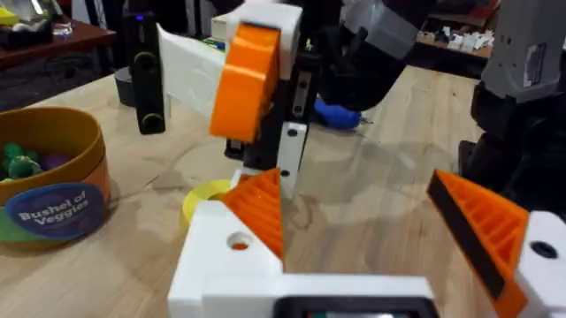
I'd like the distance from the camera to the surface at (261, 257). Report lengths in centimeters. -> Approximately 14.5 cm.
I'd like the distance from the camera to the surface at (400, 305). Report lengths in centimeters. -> Approximately 10.7 cm.
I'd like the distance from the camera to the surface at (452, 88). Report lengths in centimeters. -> Approximately 78.7 cm.
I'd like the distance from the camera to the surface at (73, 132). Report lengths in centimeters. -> Approximately 37.4 cm.
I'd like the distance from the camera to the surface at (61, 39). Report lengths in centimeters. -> Approximately 116.3 cm.
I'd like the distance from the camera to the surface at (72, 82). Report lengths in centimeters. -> Approximately 264.6 cm.
